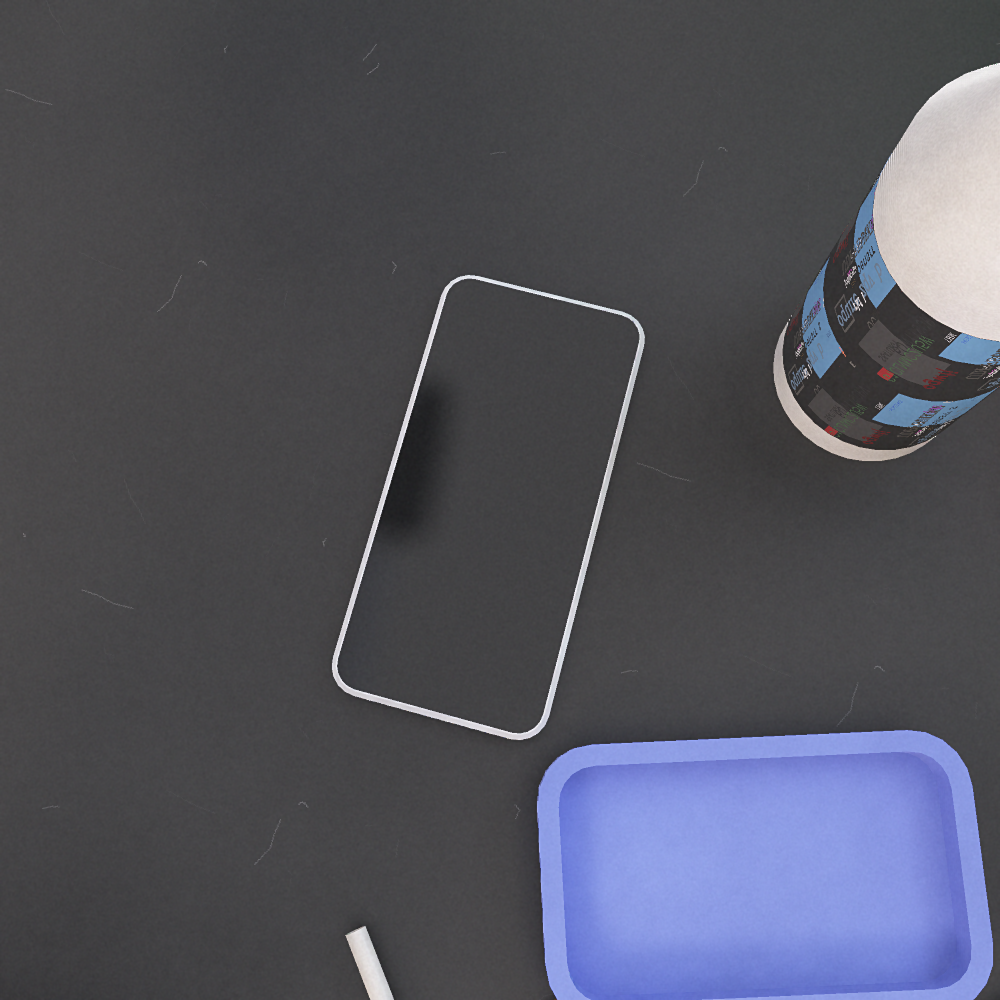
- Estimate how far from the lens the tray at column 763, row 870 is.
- Seen from the camera, the tray at column 763, row 870 lies at a depth of 369 mm.
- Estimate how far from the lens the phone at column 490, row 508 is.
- Seen from the camera, the phone at column 490, row 508 lies at a depth of 393 mm.
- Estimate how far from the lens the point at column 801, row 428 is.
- Seen from the camera, the point at column 801, row 428 lies at a depth of 403 mm.
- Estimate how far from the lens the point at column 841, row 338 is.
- Seen from the camera, the point at column 841, row 338 lies at a depth of 336 mm.
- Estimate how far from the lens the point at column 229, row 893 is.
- Seen from the camera, the point at column 229, row 893 lies at a depth of 375 mm.
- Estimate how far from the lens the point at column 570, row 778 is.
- Seen from the camera, the point at column 570, row 778 lies at a depth of 376 mm.
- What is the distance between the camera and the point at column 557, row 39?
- Relative to the camera, the point at column 557, row 39 sits at a depth of 441 mm.
